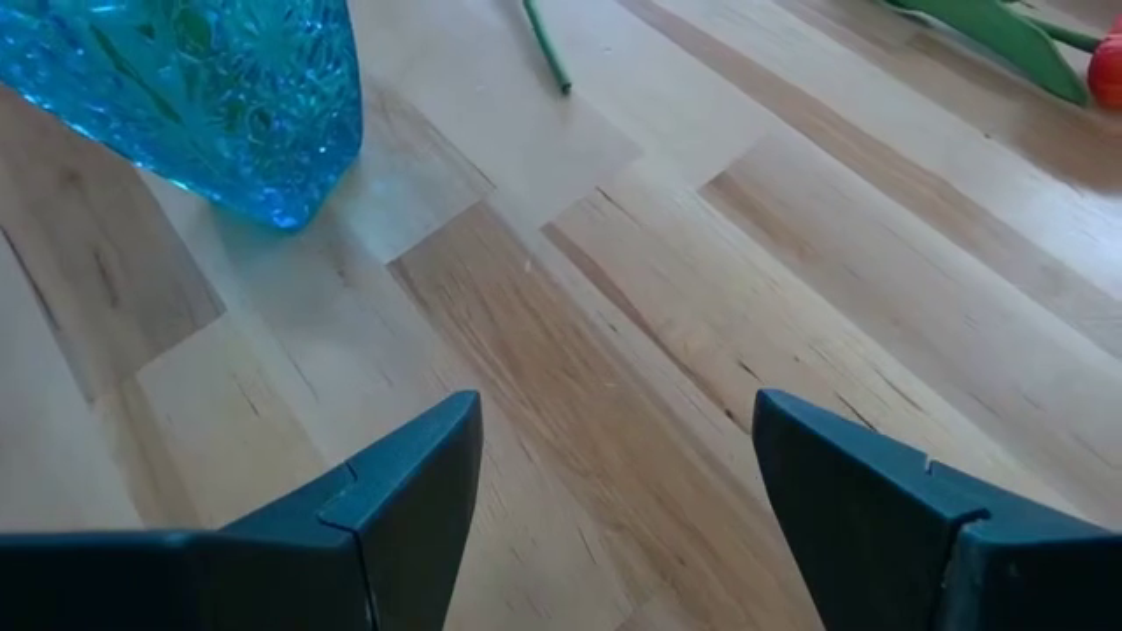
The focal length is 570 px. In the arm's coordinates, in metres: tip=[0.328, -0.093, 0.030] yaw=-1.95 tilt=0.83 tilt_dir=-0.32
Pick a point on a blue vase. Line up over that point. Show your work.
Blue vase: at (193, 88)
Spot straight below the gripper: (624, 464)
Offset right in the picture ~ -0.092 m
Offset up in the picture ~ 0.067 m
Picture right, in the arm's axes = (cos(yaw), sin(yaw)) = (cos(-1.95), sin(-1.95)) = (-0.370, -0.929)
Picture up, in the arm's axes = (-sin(yaw), cos(yaw)) = (0.929, -0.370)
Move = offset right * picture right + offset up * picture up = -0.092 * (-0.370, -0.929) + 0.067 * (0.929, -0.370) = (0.096, 0.061) m
Goal = tip + move = (0.328, -0.093) + (0.096, 0.061) = (0.424, -0.032) m
Distance to move = sqrt(0.096**2 + 0.061**2) = 0.114 m
Lined up before the move (within 0.02 m)? 0.114 >= 0.02, so no
